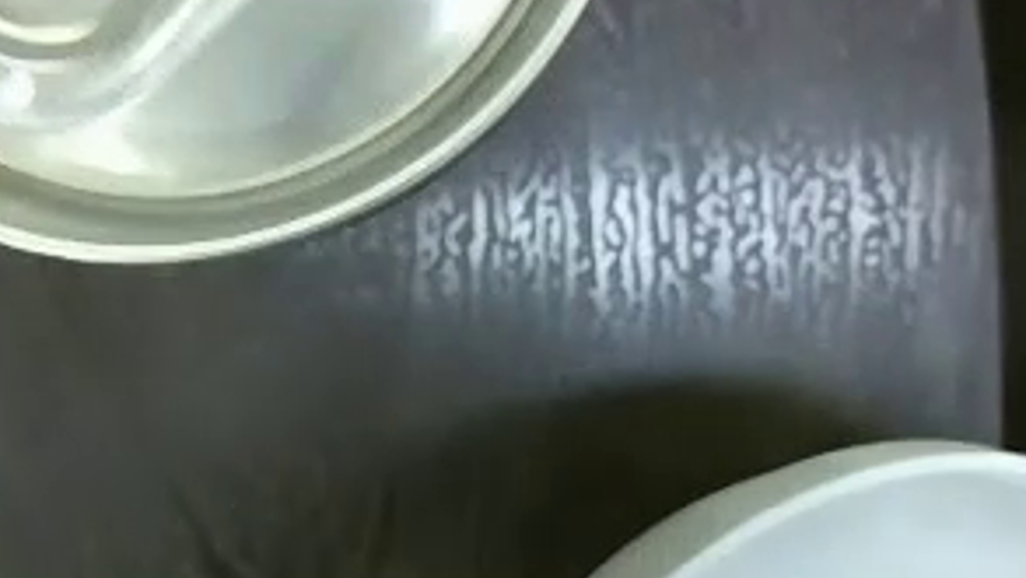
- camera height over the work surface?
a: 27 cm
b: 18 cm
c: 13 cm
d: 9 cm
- b
